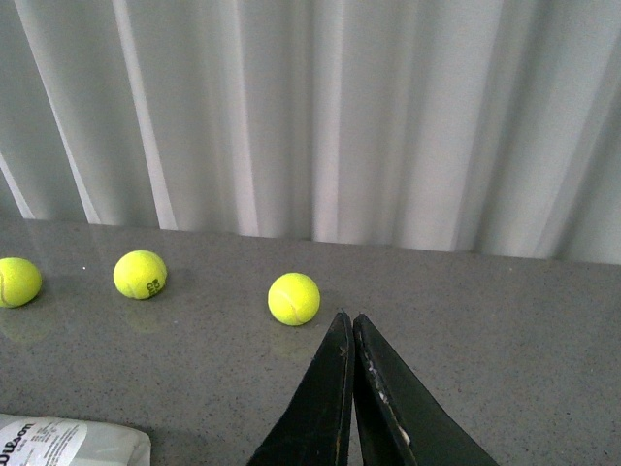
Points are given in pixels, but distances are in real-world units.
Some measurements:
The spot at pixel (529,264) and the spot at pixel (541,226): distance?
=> around 67 mm
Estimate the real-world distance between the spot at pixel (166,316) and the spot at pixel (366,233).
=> around 372 mm
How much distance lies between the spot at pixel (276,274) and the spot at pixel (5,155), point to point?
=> around 552 mm
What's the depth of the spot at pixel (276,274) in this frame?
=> around 624 mm
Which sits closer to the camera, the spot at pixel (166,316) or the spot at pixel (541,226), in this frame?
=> the spot at pixel (166,316)
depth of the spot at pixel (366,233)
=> around 715 mm
